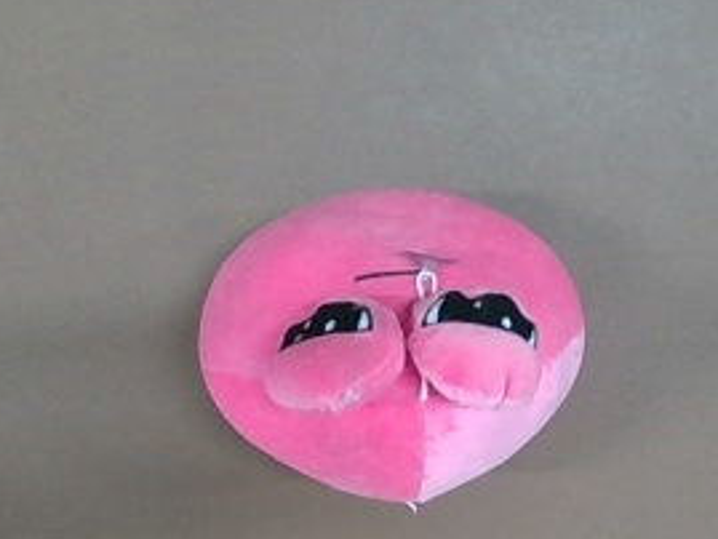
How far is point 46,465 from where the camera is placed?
0.61 metres

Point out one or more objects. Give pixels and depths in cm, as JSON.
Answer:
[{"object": "toy", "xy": [391, 369], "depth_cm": 40.3}]

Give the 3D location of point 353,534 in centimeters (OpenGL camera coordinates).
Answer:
(-0.3, -15.8, -60.1)

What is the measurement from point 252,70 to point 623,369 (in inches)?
10.48

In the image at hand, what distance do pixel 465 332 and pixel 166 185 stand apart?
243mm

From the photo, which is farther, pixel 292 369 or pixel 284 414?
pixel 284 414

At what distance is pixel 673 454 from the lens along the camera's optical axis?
587 millimetres

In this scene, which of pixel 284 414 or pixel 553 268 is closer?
pixel 284 414

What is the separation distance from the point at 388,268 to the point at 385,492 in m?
0.11

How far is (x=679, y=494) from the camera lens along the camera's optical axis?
1.932 ft

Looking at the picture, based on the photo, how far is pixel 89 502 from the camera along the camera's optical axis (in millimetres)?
606

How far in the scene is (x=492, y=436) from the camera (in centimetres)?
45.7

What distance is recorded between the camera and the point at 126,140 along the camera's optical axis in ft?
1.92

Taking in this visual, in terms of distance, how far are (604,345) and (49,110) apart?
337mm

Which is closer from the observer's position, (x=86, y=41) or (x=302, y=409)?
(x=302, y=409)

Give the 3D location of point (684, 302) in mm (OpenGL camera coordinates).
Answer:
(184, -19, -579)

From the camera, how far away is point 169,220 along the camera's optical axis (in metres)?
0.59

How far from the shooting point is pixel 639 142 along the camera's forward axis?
57.2 cm
